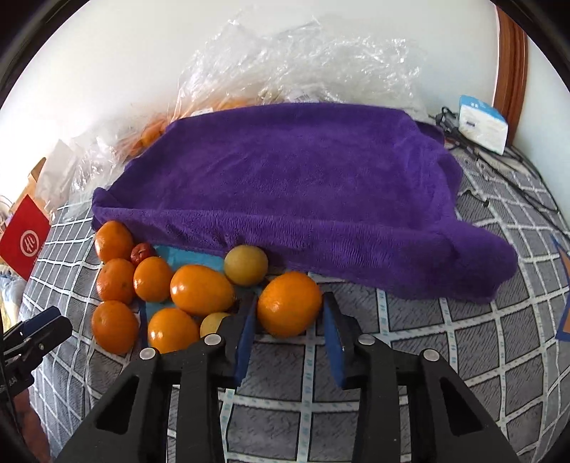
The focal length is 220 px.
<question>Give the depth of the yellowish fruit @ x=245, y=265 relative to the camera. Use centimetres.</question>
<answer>12.5 centimetres</answer>
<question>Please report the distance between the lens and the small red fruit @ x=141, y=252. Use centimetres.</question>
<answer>14.6 centimetres</answer>
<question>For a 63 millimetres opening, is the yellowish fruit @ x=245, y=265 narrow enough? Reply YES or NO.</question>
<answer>YES</answer>
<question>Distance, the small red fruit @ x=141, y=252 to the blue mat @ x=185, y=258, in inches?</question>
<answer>1.5 inches</answer>
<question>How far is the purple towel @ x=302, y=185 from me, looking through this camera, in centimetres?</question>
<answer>18.4 centimetres</answer>
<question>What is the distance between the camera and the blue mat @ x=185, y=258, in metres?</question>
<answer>0.157 metres</answer>
